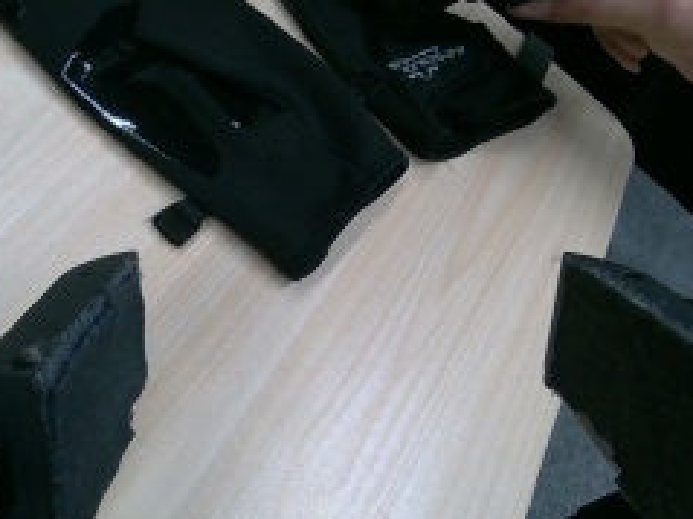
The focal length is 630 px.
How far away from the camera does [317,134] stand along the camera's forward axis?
24.7 centimetres

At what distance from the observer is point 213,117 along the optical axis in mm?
231

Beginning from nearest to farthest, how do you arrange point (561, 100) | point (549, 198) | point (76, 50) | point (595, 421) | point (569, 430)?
point (595, 421)
point (76, 50)
point (549, 198)
point (561, 100)
point (569, 430)

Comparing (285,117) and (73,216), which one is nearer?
(73,216)

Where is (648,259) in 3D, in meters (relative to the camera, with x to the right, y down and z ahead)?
(0.665, 0.000, 1.452)

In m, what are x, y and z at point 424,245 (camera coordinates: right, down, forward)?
(0.032, -0.006, 0.268)

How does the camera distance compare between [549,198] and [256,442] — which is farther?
[549,198]

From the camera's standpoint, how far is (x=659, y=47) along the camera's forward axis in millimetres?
294

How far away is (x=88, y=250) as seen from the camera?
0.640 feet

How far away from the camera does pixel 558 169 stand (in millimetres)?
340

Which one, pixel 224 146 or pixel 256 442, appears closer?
pixel 256 442

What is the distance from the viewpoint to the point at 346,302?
0.24 meters

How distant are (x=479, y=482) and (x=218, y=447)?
0.10m

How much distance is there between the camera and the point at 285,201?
227mm

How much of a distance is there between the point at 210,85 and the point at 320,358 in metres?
0.11

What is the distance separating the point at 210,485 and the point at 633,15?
0.26m

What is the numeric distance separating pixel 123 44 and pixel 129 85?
1.8 cm

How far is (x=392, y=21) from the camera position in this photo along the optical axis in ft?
0.99

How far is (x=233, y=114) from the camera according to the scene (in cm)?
23.5

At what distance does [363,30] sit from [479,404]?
175mm

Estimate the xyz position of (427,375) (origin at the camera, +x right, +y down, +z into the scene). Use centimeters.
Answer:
(3.0, 4.3, 23.9)

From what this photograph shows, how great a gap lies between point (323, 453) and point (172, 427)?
5.0 cm

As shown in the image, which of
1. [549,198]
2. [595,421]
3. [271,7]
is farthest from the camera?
[549,198]
